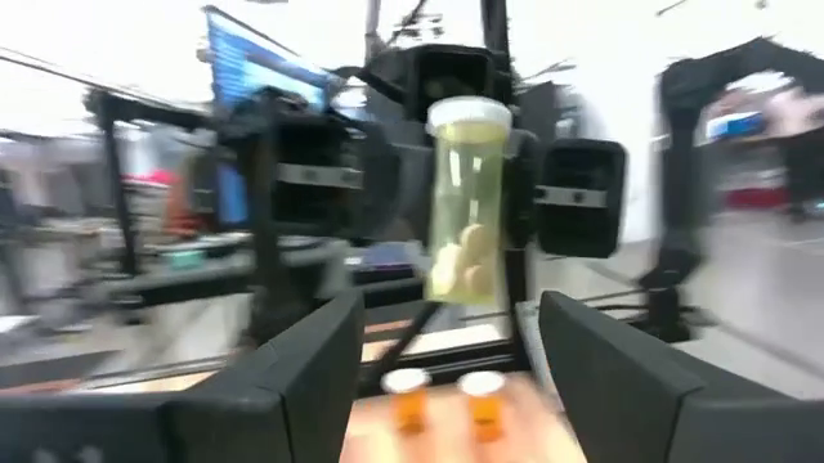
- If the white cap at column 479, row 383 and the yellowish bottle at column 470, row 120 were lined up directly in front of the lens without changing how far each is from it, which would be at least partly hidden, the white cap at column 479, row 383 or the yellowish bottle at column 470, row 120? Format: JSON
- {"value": "the white cap"}
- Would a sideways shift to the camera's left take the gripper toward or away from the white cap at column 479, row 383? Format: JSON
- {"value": "away from"}
